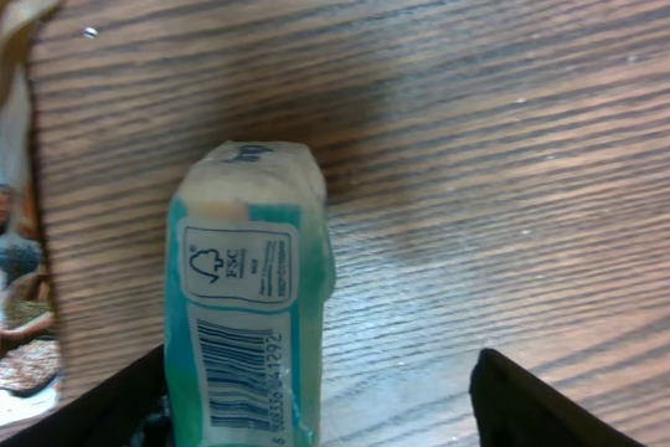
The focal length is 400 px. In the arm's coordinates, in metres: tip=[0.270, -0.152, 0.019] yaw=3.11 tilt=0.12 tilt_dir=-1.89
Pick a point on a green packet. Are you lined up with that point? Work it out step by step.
Green packet: at (248, 271)
Going straight down, the gripper lands at: (324, 367)
Error right in the picture ≈ -0.013 m
Error up in the picture ≈ 0.033 m
Picture right, in the arm's axes = (cos(yaw), sin(yaw)) = (cos(3.11), sin(3.11)) = (-1.000, 0.032)
Picture up, in the arm's axes = (-sin(yaw), cos(yaw)) = (-0.032, -1.000)
Move = error right * picture right + error up * picture up = -0.013 * (-1.000, 0.032) + 0.033 * (-0.032, -1.000) = (0.012, -0.033) m
New position = tip + move = (0.270, -0.152) + (0.012, -0.033) = (0.282, -0.185) m
Distance to move = sqrt(0.012^2 + (-0.033)^2) = 0.035 m
Lined up (within 0.02 m)? 0.035 >= 0.02, so no
